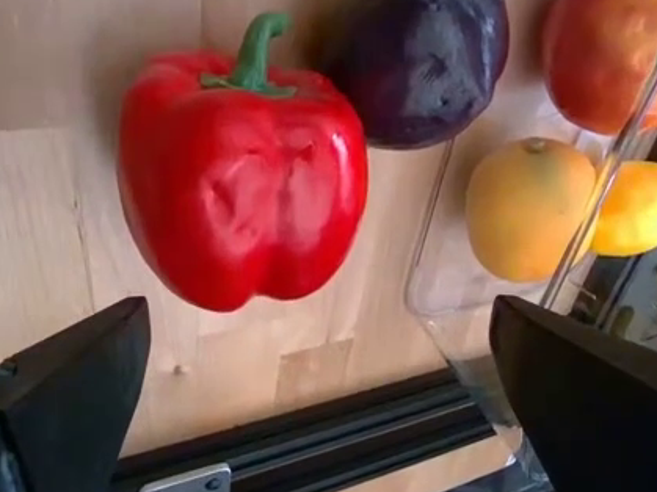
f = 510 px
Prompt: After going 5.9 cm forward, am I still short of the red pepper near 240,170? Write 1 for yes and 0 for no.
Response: 0

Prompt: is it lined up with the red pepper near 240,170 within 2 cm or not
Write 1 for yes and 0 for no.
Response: 0

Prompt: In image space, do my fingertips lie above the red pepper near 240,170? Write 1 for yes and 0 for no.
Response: 0

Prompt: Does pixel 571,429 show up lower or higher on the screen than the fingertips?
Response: lower

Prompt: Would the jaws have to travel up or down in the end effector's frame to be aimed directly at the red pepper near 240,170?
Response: up

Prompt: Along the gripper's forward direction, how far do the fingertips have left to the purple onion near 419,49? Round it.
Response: 3 in

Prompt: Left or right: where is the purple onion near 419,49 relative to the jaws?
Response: right

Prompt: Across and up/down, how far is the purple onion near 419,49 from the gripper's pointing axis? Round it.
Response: 2 in to the right / 2 in up

